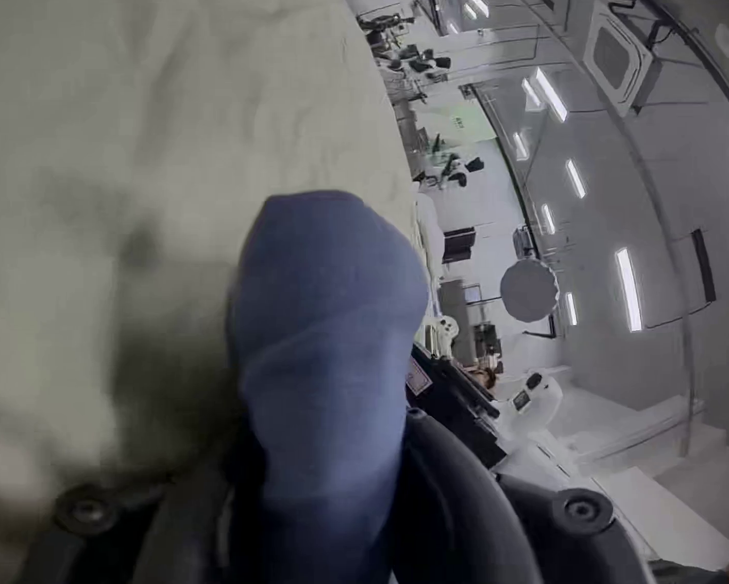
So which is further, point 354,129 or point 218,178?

point 354,129

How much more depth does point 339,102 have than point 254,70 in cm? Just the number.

13.3

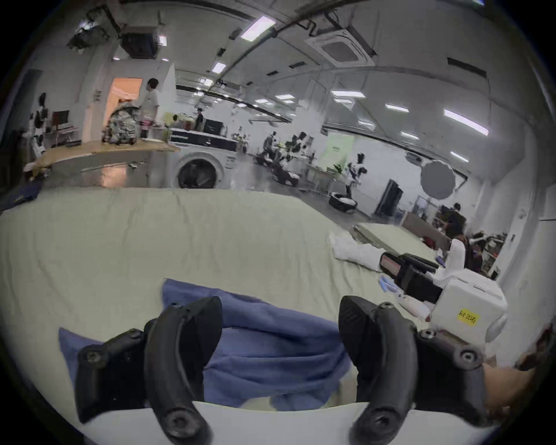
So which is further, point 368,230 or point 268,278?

point 368,230

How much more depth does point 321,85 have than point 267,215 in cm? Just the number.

445.6

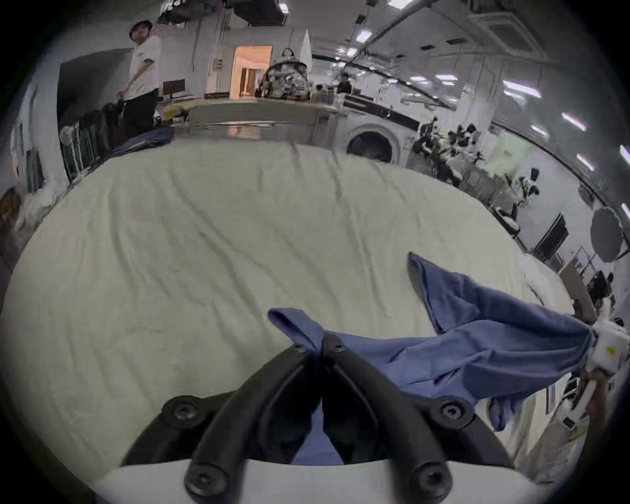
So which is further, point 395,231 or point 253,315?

point 395,231

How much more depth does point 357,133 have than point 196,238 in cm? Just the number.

86.0

